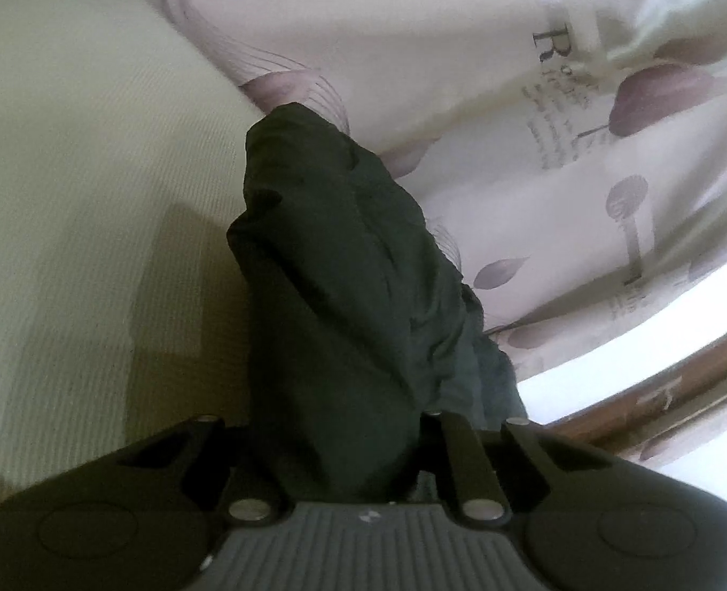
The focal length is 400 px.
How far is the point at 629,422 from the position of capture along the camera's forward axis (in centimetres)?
116.8

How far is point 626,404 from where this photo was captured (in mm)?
1055

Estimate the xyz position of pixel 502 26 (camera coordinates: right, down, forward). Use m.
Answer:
(0.134, -0.260, 0.302)

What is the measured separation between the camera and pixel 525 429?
85 millimetres

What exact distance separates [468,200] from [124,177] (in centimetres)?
38.2

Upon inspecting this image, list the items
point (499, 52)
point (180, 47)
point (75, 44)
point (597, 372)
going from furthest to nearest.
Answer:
point (597, 372)
point (499, 52)
point (180, 47)
point (75, 44)

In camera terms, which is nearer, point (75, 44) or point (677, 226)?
point (75, 44)

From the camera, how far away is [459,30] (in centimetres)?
30.7

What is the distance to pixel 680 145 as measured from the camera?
0.39 meters

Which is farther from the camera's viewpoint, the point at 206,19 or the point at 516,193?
the point at 516,193

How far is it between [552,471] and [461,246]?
0.48m

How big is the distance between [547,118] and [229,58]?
306mm

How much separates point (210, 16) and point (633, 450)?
1.84 meters

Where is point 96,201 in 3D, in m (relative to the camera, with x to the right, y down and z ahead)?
(-0.126, -0.045, 0.153)

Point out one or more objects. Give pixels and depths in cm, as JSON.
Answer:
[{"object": "cream ribbed bedcover", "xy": [69, 199], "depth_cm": 13.9}]

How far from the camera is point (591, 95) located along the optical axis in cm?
29.5

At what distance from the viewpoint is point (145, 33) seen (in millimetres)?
229

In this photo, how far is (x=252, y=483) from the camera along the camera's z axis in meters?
0.07
